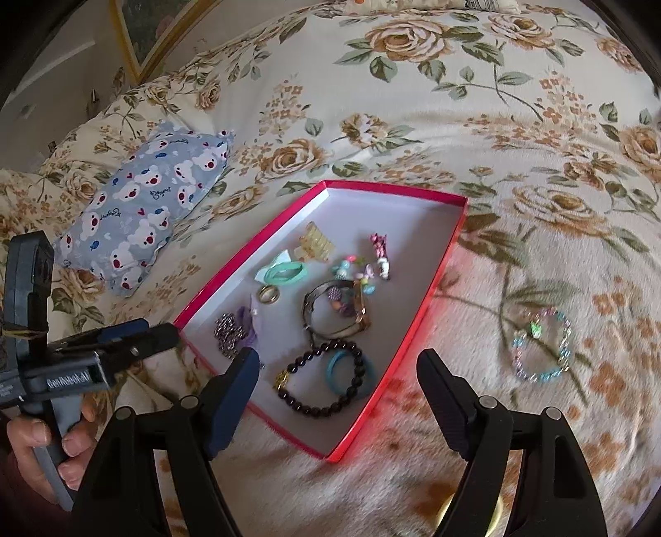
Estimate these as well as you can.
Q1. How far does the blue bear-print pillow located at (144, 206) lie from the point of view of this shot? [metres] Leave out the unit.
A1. 0.460

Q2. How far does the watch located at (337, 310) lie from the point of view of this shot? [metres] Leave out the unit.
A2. 0.222

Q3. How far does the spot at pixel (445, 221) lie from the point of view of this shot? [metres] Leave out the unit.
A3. 0.263

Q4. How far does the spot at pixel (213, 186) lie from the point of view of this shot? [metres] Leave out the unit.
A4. 0.637

